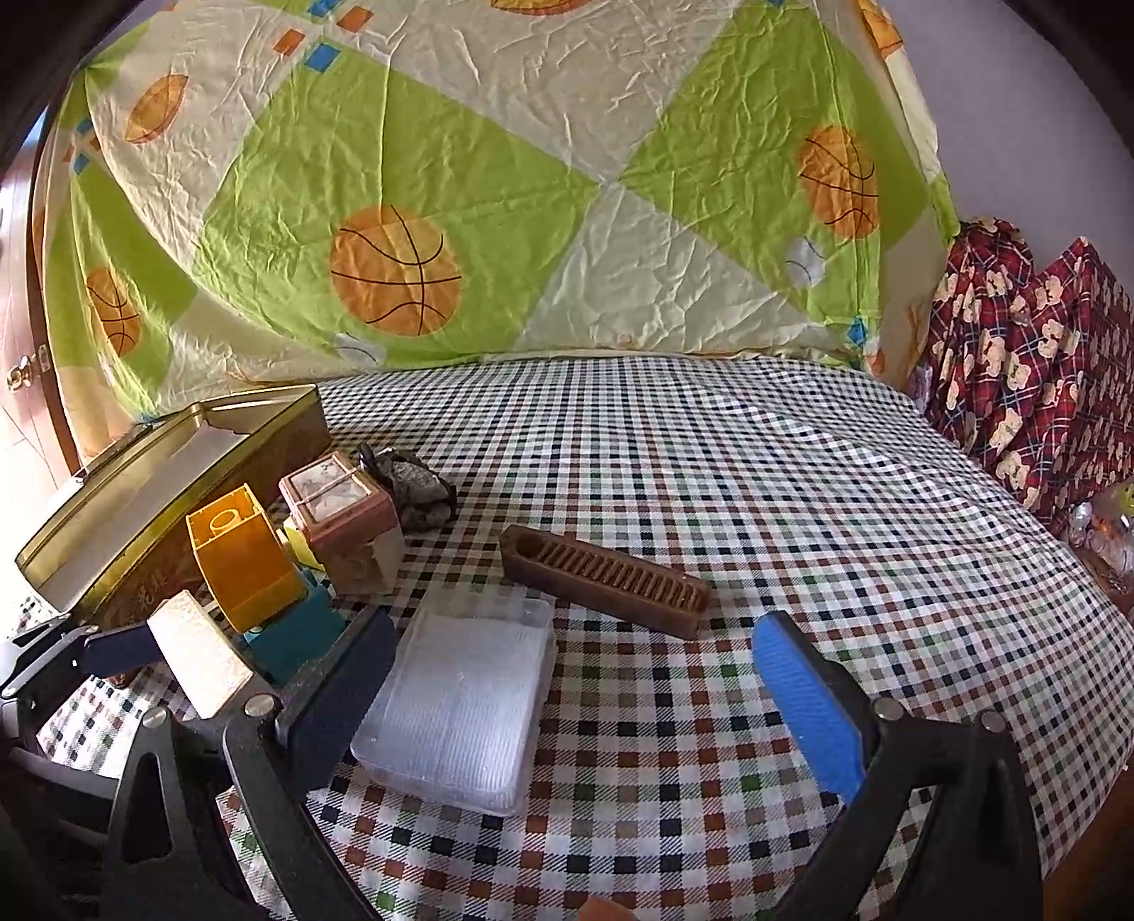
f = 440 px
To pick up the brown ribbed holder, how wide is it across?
0.028 m

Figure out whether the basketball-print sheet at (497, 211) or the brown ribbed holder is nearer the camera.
The brown ribbed holder

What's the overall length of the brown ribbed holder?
0.096 m

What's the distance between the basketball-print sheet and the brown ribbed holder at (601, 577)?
0.399 m

